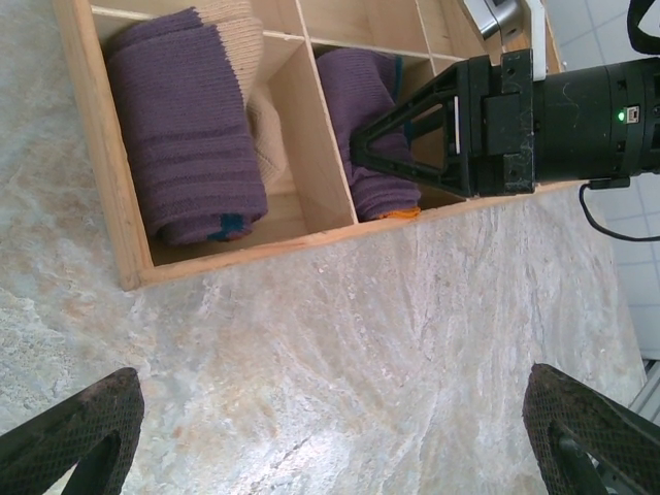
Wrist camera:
fingertip move to the sock at (262, 113): Left: 39 millimeters, then up: 37 millimeters, then forward: 163 millimeters
